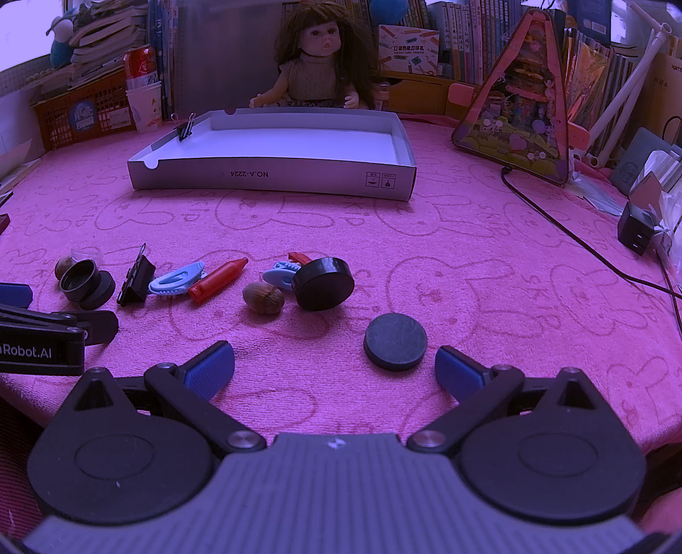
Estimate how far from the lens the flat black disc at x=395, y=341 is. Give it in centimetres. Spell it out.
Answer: sixteen centimetres
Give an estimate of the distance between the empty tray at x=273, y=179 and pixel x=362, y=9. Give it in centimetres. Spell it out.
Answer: forty-eight centimetres
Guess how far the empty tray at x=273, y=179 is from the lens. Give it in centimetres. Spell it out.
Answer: twenty-eight centimetres
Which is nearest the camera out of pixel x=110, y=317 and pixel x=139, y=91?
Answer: pixel x=110, y=317
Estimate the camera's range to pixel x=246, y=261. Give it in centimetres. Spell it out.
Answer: twenty-one centimetres
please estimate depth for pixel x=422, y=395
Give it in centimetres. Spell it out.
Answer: fourteen centimetres
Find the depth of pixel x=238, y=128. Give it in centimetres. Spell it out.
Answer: forty-six centimetres
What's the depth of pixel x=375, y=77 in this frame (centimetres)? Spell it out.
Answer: forty-eight centimetres
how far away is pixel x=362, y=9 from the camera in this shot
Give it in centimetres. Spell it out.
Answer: forty-seven centimetres
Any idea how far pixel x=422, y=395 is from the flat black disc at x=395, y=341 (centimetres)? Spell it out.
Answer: three centimetres
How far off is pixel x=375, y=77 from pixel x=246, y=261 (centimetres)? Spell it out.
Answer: forty-five centimetres
